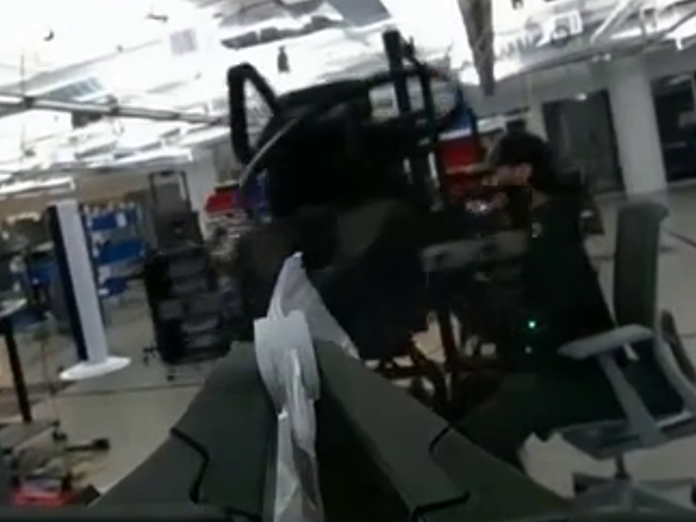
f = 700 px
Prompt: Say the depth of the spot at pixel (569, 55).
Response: 5.7 meters

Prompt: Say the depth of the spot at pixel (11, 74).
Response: 4.8 meters

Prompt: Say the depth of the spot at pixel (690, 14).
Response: 5.7 meters

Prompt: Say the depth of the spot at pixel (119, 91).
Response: 5.3 meters

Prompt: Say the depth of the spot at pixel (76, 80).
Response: 5.2 meters

